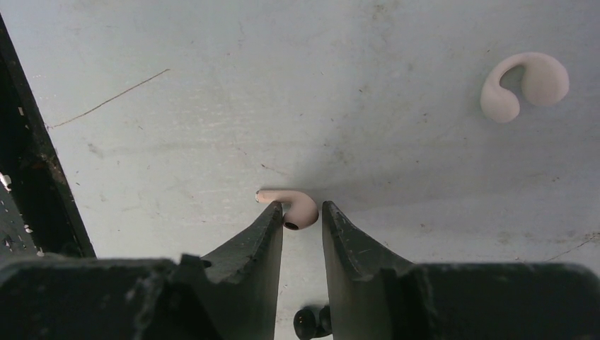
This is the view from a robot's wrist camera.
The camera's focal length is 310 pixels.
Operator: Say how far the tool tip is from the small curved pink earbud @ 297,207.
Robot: 0.2 centimetres.
